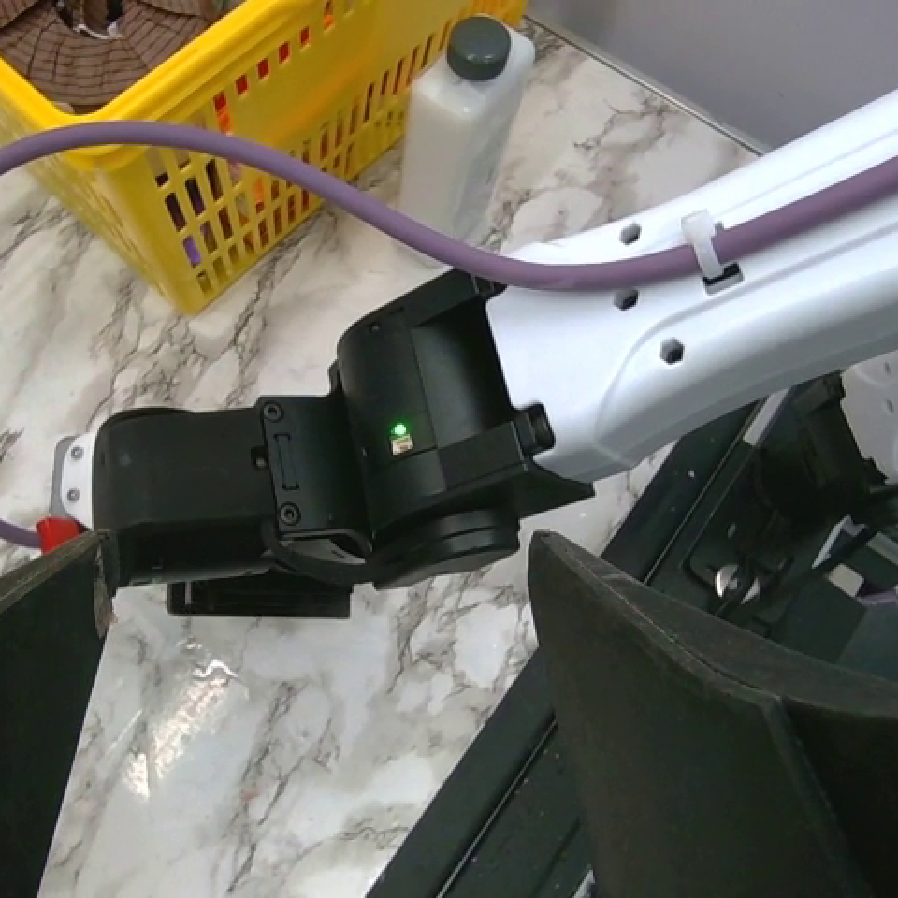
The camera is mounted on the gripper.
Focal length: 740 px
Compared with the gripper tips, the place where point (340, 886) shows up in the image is lower.
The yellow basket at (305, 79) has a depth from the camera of 422mm.
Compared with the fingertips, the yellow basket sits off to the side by 20mm left.
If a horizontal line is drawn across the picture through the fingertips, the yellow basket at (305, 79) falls above it.
